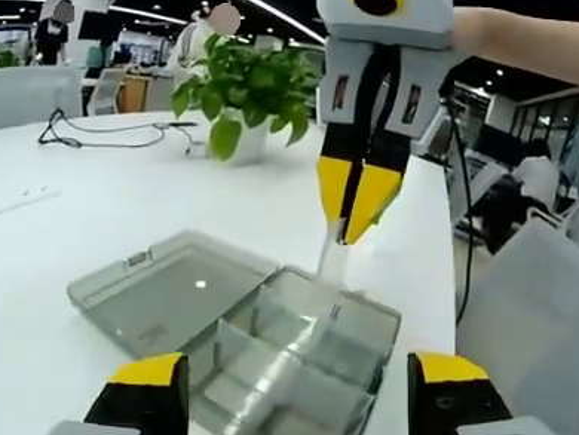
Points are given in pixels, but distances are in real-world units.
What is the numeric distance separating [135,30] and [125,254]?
542.8 cm

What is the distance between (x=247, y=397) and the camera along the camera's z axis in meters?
0.195

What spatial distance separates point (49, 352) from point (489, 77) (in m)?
6.302

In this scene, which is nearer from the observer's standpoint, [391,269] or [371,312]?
[371,312]

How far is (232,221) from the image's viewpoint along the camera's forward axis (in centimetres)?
44.5

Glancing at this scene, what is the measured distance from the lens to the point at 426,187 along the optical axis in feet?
3.269

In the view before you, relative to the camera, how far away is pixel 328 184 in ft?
0.576

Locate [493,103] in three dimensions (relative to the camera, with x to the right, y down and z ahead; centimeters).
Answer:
(373.4, -211.3, 458.5)

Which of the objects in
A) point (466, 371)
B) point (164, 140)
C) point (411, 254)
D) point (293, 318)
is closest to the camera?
point (466, 371)

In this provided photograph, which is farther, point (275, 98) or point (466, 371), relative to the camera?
point (275, 98)

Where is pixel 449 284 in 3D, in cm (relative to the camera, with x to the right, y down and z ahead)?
(23.4, 9.8, 41.1)

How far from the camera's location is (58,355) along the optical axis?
0.171m

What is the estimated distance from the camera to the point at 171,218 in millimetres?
410

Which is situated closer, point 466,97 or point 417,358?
point 417,358

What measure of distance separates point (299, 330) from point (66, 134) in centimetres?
80.2

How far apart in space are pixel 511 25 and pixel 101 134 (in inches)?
35.38

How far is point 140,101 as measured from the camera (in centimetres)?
357.9

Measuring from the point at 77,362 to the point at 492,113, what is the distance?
6.249m

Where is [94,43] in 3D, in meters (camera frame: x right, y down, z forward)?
(-2.260, -2.000, 2.680)

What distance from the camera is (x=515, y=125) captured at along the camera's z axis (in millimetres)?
4434

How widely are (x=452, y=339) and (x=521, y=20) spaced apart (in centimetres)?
34.0

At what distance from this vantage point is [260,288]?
0.247 m

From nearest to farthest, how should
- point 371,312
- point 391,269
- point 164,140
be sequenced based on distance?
point 371,312 < point 391,269 < point 164,140
